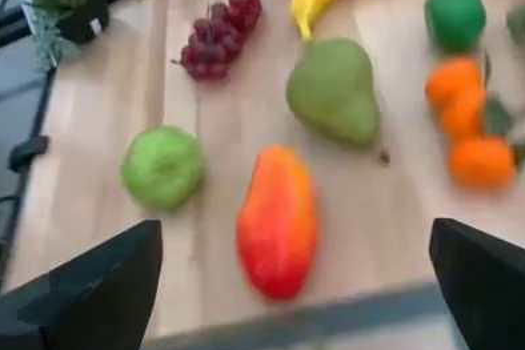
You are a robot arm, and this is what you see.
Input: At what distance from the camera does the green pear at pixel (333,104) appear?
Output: 35.0 centimeters
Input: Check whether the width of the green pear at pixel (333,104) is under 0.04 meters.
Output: no
